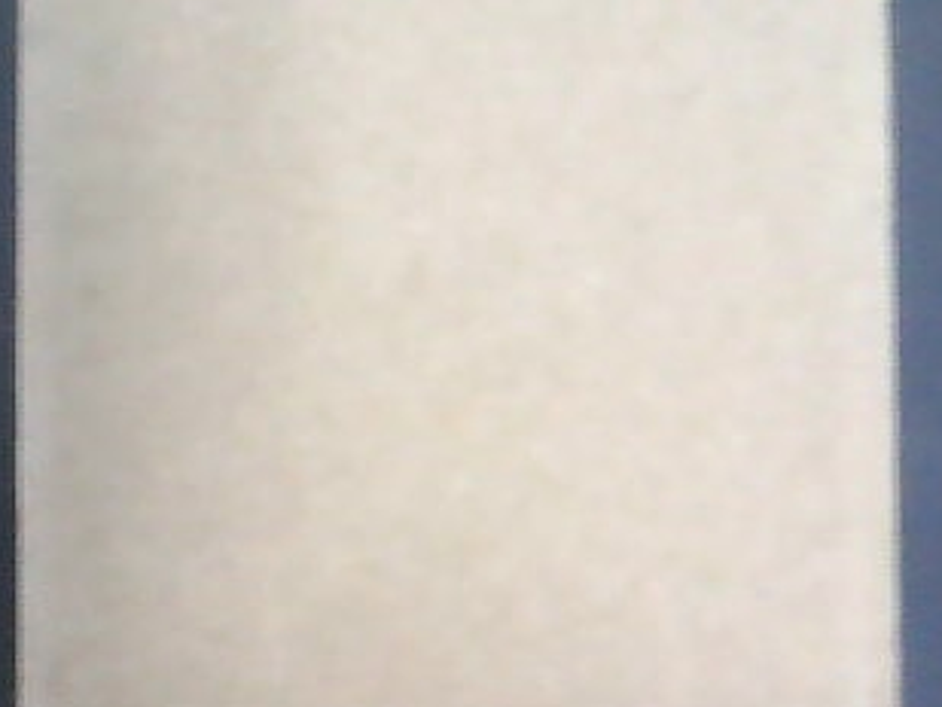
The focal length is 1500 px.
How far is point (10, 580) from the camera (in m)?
0.267
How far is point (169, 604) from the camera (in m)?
0.090
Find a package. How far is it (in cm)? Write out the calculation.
Position in the image: (449, 522)
Endpoints: (19, 582), (897, 582)
Size in pixels = 897 - 19 = 878 px
Physical size ≈ 5.3 cm
Distance from the camera = focal length * physical size / size in pixels = 1500 * 5.3 / 878 = 9.1 cm
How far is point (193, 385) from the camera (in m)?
0.092
